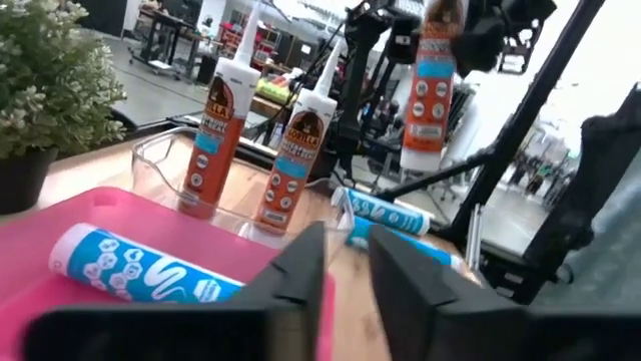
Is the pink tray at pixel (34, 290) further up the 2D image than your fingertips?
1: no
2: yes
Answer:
1
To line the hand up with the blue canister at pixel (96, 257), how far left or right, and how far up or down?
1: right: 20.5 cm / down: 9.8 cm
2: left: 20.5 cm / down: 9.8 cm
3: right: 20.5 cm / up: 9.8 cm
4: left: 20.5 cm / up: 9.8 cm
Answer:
2
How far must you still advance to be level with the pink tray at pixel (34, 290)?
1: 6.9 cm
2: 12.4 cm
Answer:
2
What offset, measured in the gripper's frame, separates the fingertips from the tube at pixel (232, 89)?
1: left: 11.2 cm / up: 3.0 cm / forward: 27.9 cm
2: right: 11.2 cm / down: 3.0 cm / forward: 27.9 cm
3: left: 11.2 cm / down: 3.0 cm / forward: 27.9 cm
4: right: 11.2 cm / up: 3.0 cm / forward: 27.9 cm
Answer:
1
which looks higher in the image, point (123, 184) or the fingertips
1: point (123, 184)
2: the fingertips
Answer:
1
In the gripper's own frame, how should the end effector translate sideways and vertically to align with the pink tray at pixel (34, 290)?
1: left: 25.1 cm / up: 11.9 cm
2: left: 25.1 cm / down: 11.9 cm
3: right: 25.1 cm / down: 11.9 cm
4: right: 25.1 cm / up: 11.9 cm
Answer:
2
